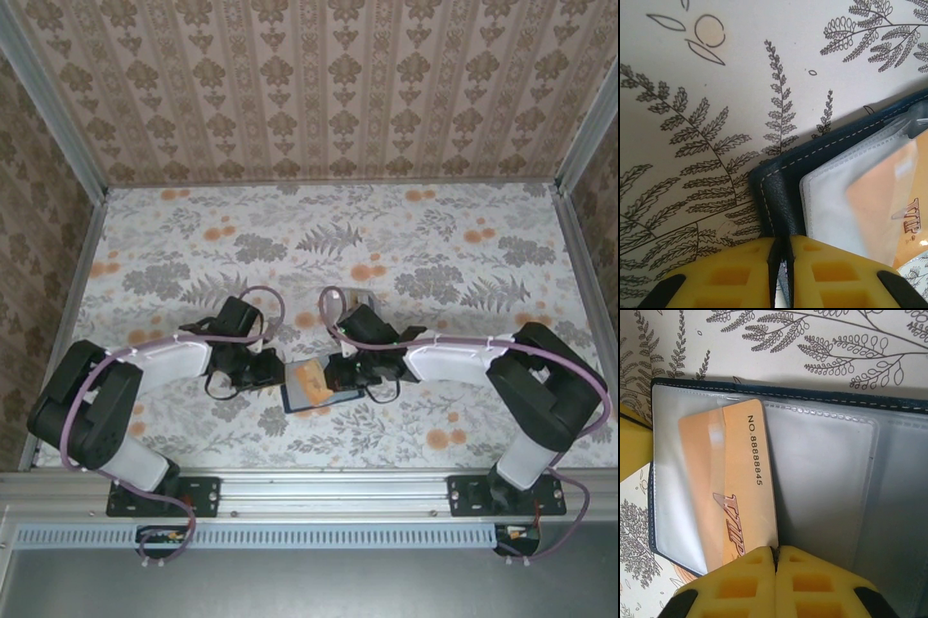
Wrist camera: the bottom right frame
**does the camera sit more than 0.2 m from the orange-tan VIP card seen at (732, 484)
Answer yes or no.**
no

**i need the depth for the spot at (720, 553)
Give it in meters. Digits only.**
0.117

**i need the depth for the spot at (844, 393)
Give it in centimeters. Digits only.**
8.6

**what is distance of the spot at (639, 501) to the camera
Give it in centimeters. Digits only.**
16.2

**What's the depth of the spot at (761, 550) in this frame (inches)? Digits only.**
3.4

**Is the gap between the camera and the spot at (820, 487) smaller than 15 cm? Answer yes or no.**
yes

